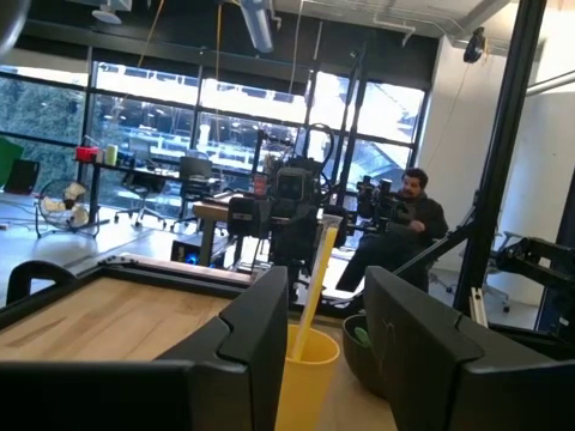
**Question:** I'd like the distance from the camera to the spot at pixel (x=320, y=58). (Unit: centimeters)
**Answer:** approximately 458.3 centimeters

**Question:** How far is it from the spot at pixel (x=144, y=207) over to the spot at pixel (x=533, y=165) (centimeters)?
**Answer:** approximately 406.7 centimeters

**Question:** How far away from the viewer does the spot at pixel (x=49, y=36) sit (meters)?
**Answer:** approximately 4.713 meters

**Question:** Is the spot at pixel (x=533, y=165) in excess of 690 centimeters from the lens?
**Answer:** no

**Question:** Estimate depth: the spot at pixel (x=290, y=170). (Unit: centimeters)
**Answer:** approximately 63.9 centimeters

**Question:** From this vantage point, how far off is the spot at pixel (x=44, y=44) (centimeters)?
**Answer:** approximately 472.7 centimeters

